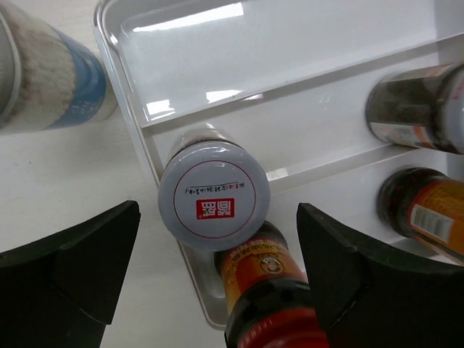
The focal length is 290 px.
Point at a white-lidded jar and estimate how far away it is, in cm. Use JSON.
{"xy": [55, 86], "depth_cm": 12.7}
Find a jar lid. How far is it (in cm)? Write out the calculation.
Location: (214, 192)
Edge pixels: (160, 189), (269, 201)
Size in pixels = √((269 − 160)² + (201 − 189)²) = 110 px
Real size ≈ 5.9 cm
Depth = focal length × real size ÷ size in pixels = 290 × 5.9 ÷ 110 = 15.6 cm
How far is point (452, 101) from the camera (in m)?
0.17
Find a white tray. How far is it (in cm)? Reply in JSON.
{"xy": [280, 74], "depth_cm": 23.5}
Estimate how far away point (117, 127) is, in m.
0.24
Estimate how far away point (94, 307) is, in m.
0.10
